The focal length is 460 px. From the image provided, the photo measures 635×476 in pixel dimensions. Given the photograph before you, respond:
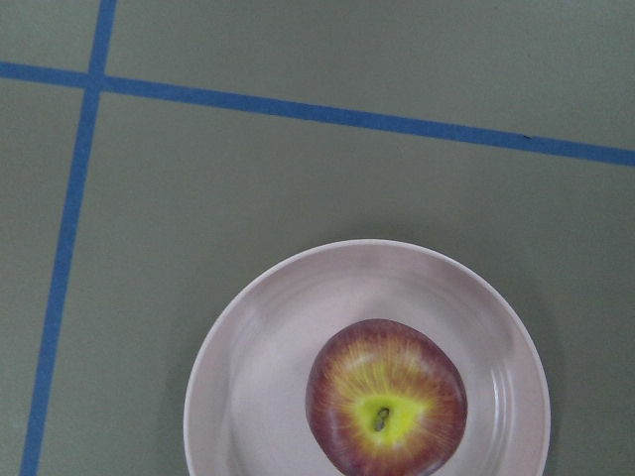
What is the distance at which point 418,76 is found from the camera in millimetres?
285

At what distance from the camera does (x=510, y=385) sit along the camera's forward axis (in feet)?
0.87

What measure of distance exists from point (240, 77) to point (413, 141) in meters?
0.11

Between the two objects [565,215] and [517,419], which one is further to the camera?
[565,215]

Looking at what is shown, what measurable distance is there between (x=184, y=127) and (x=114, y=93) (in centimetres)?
4.8

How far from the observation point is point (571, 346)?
28.2 cm

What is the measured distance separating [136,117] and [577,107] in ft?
0.90

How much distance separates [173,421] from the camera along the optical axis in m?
0.28

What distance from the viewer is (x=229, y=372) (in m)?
0.27

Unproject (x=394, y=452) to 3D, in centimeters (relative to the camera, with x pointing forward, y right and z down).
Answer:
(20.4, 3.4, 9.5)

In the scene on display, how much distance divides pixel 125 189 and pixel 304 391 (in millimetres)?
163

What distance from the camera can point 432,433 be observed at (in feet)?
0.67

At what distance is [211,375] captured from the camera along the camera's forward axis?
26.1 centimetres

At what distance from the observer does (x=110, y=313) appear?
0.28 meters

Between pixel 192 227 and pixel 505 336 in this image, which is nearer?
pixel 505 336

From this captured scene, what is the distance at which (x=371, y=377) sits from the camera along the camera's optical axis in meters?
0.21

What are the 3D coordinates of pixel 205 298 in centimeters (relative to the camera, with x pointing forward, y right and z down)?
(28.1, -6.8, 3.6)

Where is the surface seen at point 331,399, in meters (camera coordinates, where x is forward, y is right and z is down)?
(0.211, 0.007, 0.073)

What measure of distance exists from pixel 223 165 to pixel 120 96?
0.250 ft

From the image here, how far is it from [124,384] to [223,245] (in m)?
0.10
